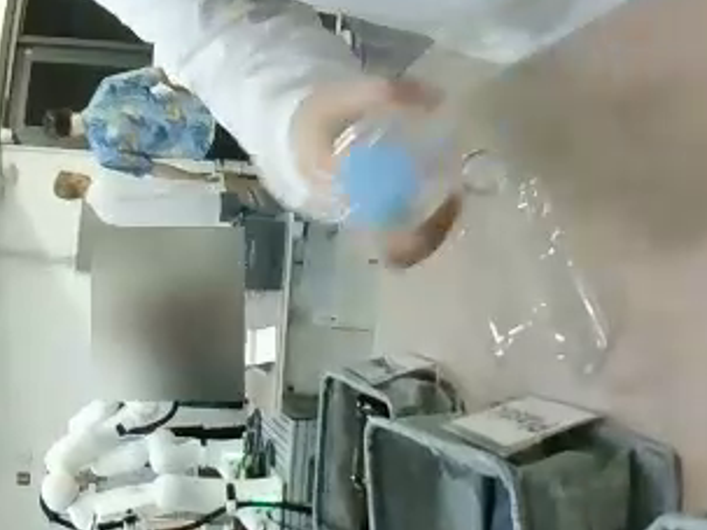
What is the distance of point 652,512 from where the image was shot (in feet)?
1.546

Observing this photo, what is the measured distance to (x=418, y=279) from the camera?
38.98 inches

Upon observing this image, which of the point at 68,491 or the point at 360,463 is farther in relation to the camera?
the point at 68,491

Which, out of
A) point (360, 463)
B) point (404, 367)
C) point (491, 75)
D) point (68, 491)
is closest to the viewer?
point (491, 75)

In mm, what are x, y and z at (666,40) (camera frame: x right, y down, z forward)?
(205, -150, 517)

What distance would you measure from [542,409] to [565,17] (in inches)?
13.20

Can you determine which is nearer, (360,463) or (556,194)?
(556,194)

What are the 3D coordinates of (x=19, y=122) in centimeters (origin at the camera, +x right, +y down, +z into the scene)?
(-213.2, -95.8, 510.5)

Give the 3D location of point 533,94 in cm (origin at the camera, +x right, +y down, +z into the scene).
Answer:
(15.6, -14.9, 71.2)

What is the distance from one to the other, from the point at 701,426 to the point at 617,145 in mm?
213

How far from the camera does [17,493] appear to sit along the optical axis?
487.2cm

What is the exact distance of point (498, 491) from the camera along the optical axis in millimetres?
699

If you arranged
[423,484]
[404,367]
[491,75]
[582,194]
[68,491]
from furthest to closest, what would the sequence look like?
[68,491]
[404,367]
[491,75]
[423,484]
[582,194]

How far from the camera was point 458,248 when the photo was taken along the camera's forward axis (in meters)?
0.864

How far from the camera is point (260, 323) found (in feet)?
8.332

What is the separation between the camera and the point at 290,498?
7.982 feet

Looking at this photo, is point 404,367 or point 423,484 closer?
point 423,484

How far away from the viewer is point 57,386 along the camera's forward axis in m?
5.025

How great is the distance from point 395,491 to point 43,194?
480.6cm

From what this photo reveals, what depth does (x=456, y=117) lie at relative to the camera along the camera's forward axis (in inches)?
35.48

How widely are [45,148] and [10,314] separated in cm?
107.9

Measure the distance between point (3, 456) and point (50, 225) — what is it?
4.873 ft

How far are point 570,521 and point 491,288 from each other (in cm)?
35.0
